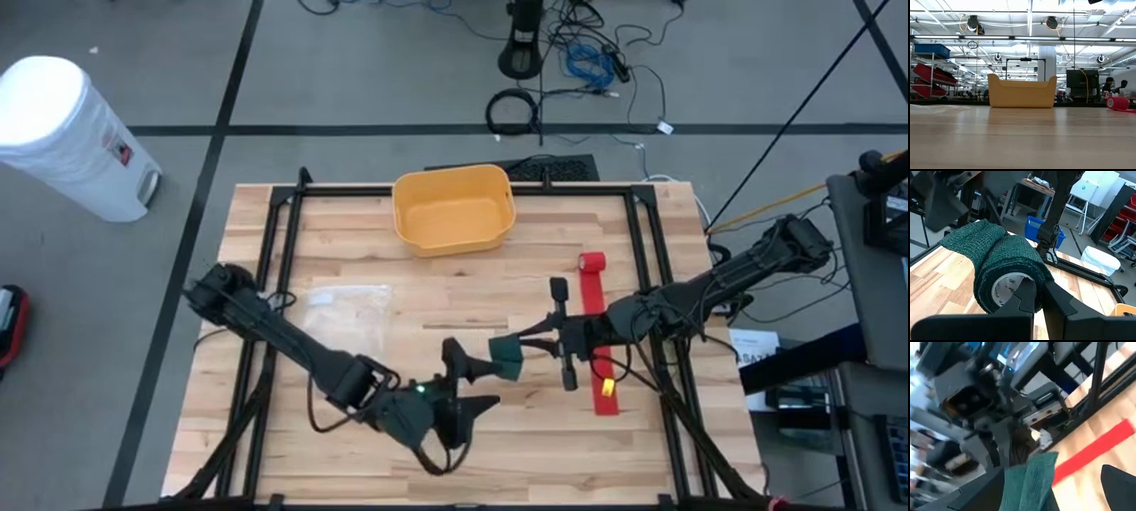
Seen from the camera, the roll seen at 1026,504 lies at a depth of 0.14 m.
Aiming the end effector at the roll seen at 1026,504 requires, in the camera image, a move down.
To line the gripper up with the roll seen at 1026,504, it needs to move 0.02 m left.
